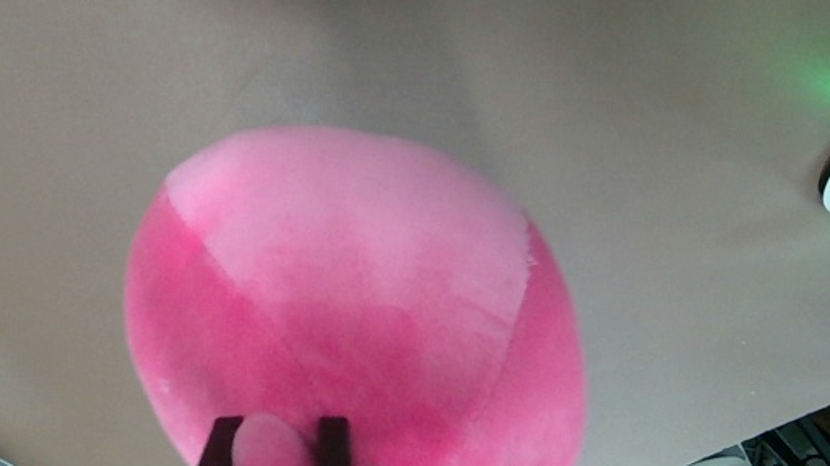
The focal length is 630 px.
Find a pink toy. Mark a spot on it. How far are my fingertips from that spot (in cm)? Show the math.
Where the fingertips would meet: at (281, 450), depth ≈ 16.4 cm
Pink toy: at (320, 271), depth ≈ 18.1 cm
Ahead = object depth - fingertip depth = 18.1 - 16.4 = 1.7 cm
Right of the fingertips ≈ 1.0 cm
Down from the fingertips ≈ -4.5 cm
Total distance = √(ahead² + right² + down²) = √(1.7² + 1.0² + (-4.5)²) = 4.9 cm
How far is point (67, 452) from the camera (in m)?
0.686
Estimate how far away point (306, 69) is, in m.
0.460
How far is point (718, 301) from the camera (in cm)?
79.2
